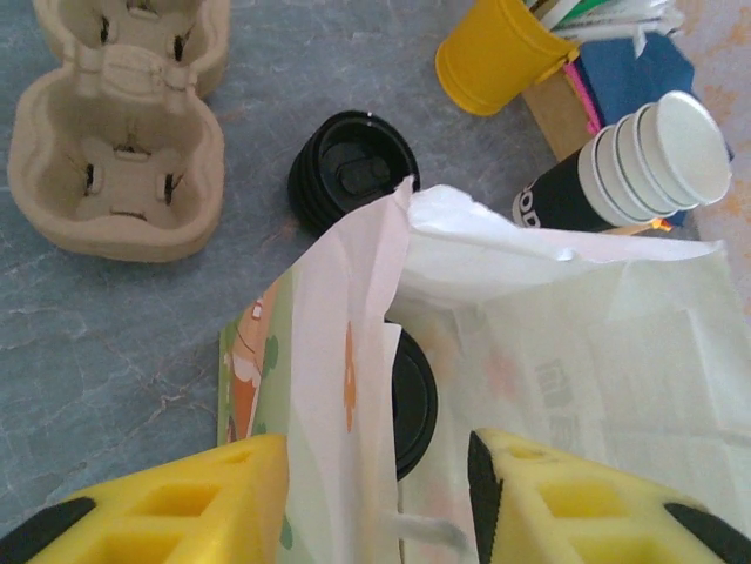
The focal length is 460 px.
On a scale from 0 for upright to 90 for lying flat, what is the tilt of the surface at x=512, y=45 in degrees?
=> 4 degrees
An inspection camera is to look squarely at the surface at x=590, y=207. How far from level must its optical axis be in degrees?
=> 12 degrees
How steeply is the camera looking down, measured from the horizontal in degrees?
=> 61 degrees
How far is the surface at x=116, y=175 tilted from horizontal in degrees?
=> 3 degrees
